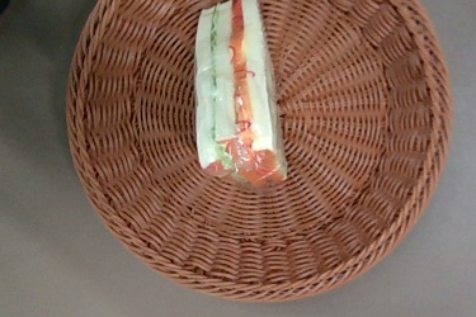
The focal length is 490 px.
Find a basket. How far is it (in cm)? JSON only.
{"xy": [373, 200], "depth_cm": 41.2}
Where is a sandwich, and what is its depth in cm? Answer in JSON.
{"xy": [238, 91], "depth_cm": 32.0}
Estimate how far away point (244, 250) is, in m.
0.430
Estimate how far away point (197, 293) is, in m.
0.465
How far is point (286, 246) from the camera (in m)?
0.431
